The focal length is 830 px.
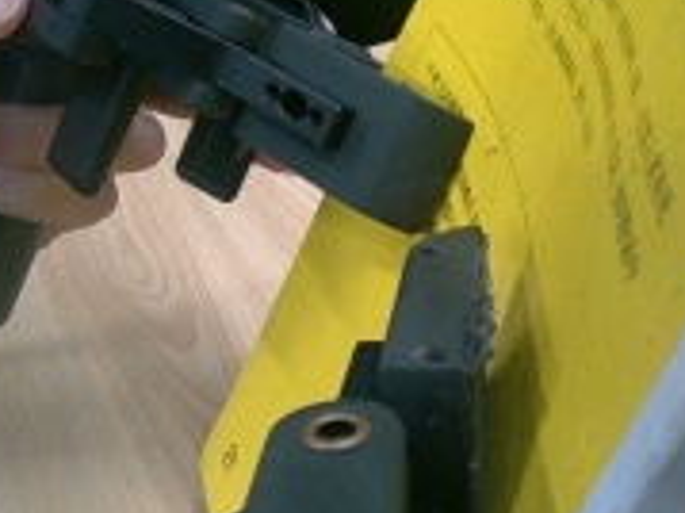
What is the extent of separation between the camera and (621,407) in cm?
5.8

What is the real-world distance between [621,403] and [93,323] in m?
0.31

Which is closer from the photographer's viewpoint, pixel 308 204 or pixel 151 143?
pixel 151 143

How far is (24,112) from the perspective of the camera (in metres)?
0.21

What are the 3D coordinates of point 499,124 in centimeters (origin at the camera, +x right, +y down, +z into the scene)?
(2.4, -2.0, 12.6)

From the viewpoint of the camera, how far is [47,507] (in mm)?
271

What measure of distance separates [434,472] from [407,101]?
8.2 centimetres

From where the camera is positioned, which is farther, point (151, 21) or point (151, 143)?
point (151, 143)

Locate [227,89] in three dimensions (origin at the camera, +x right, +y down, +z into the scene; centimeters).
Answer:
(-2.0, -3.0, 15.8)

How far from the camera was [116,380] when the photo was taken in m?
0.31

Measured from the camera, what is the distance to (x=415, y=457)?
75mm

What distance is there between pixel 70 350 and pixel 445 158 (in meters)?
0.22

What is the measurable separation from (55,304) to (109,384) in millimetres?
60

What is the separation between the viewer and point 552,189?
8.6cm

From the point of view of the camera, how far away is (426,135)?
0.14 metres

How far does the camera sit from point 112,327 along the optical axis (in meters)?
0.34

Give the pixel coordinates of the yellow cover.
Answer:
(656, 59)

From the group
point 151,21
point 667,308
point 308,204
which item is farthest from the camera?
point 308,204
